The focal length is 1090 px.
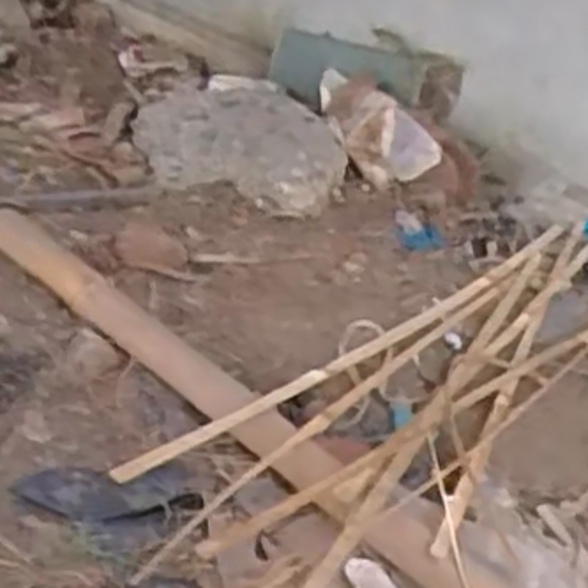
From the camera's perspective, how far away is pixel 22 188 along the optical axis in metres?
1.367

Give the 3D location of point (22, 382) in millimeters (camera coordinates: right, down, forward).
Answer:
(-275, 90, 1096)

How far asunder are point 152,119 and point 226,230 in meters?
0.256

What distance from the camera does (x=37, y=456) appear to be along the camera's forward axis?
103.2 cm

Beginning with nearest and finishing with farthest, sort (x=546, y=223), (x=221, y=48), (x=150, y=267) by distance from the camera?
(x=150, y=267) → (x=546, y=223) → (x=221, y=48)

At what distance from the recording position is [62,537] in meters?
0.959

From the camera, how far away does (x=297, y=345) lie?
123.2 cm

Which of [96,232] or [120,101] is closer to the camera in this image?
[96,232]

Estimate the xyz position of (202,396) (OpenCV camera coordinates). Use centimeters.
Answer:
(-9.4, 10.5, 111.2)

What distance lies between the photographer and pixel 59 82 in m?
1.638

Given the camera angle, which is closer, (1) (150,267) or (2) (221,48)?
(1) (150,267)

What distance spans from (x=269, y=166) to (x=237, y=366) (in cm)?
31.9

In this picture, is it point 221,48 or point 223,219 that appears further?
point 221,48

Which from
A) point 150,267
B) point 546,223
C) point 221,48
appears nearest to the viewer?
point 150,267

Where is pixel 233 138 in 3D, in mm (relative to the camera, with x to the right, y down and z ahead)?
(-78, -197, 1422)

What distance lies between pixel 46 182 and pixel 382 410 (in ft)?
1.795

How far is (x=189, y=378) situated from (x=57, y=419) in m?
0.143

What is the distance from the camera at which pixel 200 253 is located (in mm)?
1321

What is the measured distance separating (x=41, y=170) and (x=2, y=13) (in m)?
0.452

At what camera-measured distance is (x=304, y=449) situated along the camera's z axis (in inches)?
41.58

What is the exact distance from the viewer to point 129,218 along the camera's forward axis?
4.507ft

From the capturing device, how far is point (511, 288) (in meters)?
1.396

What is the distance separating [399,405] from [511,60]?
60.5cm
